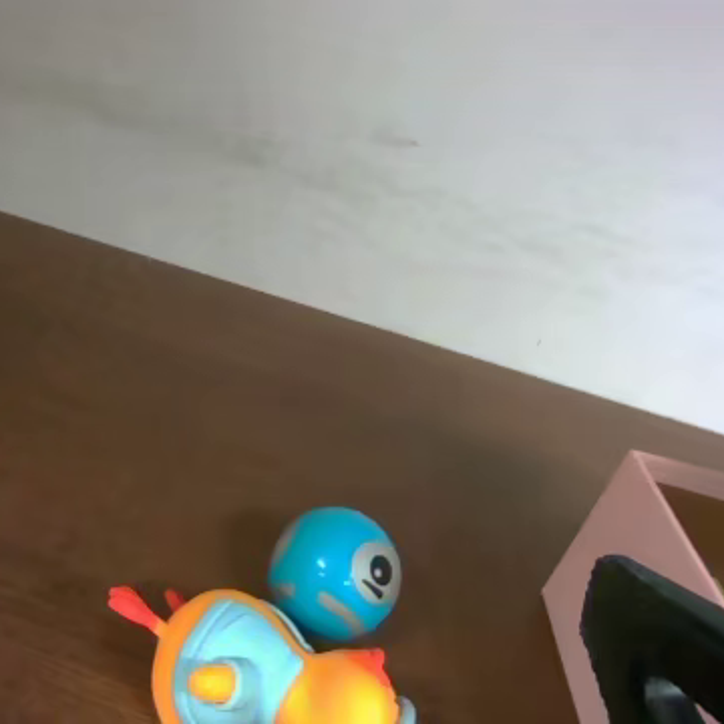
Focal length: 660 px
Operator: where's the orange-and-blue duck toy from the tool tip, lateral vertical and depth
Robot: It's 0.5 inches to the left, 4.7 inches down and 3.2 inches forward.
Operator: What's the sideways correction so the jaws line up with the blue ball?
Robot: Best guess: 0.9 inches to the right.
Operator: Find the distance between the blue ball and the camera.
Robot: The camera is 10.7 inches from the blue ball.
